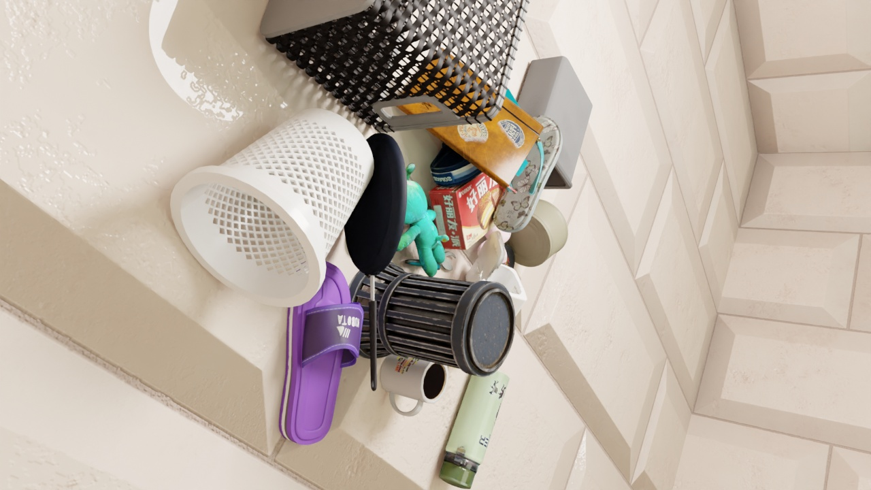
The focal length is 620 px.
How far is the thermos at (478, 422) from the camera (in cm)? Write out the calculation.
Edge pixels: (496, 372), (457, 487)
True size parallel to the image plane ≈ 23.9 cm
Size in pixels = √((496 - 457)² + (487 - 372)²) = 121 px
Depth = focal length · true size / size in pixels = 620 · 23.9 / 121 = 122.5 cm
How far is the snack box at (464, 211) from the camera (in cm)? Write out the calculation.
Edge pixels: (432, 209), (501, 188)
True size parallel to the image plane ≈ 13.7 cm
Size in pixels = √((501 - 432)² + (209 - 188)²) = 72 px
Depth = focal length · true size / size in pixels = 620 · 13.7 / 72 = 118.0 cm
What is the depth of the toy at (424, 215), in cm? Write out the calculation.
Edge pixels: (409, 164), (434, 276)
True size parallel to the image plane ≈ 19.1 cm
Size in pixels = √((434 - 409)² + (276 - 164)²) = 115 px
Depth = focal length · true size / size in pixels = 620 · 19.1 / 115 = 103.0 cm
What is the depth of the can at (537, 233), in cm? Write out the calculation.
Edge pixels: (560, 211), (517, 264)
True size parallel to the image plane ≈ 14.2 cm
Size in pixels = √((560 - 517)² + (264 - 211)²) = 68 px
Depth = focal length · true size / size in pixels = 620 · 14.2 / 68 = 129.5 cm
